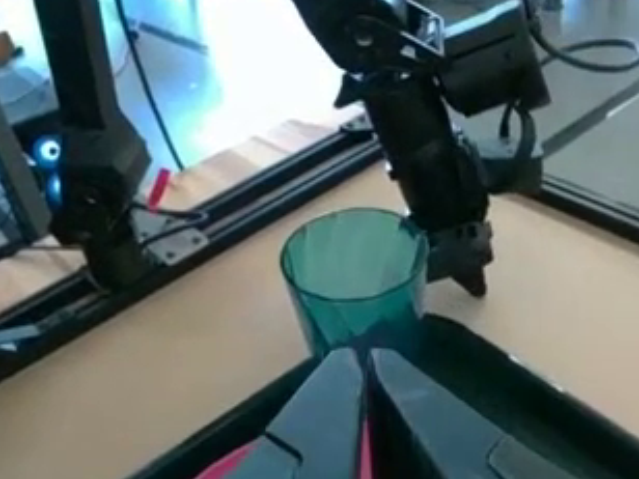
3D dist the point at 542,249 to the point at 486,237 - 16 centimetres.
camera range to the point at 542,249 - 65 centimetres.
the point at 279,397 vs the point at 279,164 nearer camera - The point at 279,397.
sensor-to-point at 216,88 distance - 320 centimetres.
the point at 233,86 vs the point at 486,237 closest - The point at 486,237.
